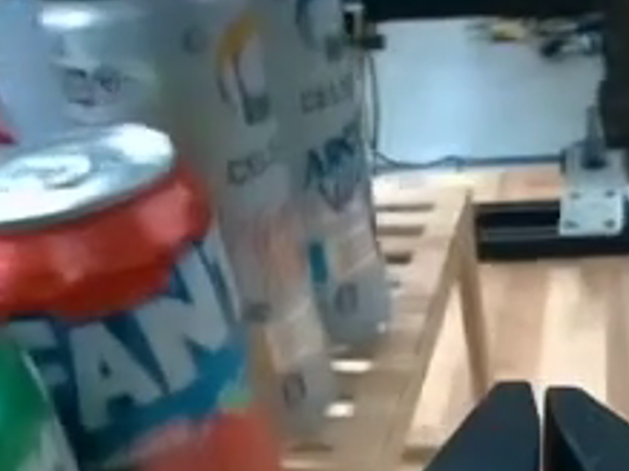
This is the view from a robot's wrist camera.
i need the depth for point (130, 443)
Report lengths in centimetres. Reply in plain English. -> It's about 22 cm away.
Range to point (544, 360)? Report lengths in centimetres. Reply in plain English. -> It's roughly 61 cm from the lens.
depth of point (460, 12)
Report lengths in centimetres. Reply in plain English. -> About 109 cm from the camera.
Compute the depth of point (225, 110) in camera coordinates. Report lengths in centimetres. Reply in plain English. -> 27 cm from the camera.
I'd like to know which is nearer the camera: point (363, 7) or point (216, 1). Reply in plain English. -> It looks like point (216, 1) is nearer.
